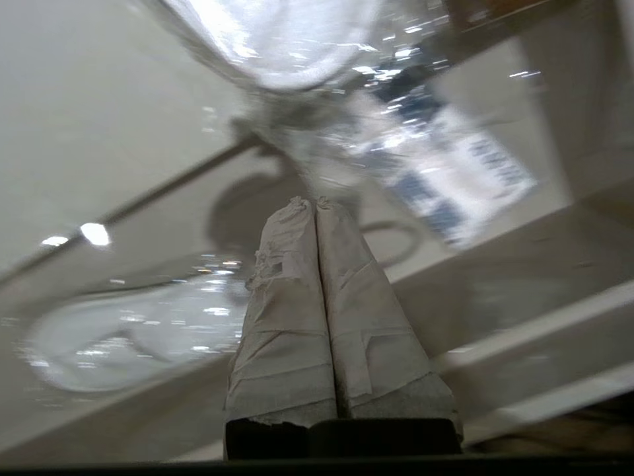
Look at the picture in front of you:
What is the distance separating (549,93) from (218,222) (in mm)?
322

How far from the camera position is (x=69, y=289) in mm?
460

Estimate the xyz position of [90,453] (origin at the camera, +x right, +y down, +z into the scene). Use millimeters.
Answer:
(-304, 290, 535)

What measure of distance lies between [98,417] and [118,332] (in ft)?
0.556

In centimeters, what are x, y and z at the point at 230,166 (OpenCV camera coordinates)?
(-8.6, -7.0, 41.0)

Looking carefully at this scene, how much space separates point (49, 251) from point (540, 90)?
20.16 inches

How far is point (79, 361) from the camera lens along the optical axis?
17.75 inches

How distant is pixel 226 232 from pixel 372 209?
0.496ft

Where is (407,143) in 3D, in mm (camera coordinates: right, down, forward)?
(71, -75, 347)

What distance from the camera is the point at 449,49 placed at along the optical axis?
0.367 meters

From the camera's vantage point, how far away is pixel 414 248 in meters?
0.451

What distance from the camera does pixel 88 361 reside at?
0.450m

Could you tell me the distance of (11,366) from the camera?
50.3 cm

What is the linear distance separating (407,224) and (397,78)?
15.2cm

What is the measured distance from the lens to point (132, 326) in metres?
0.444

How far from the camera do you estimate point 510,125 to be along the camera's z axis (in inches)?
15.34

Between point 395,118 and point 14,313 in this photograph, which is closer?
point 395,118

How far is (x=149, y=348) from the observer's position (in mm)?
447

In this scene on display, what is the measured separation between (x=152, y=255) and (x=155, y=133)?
0.131 metres
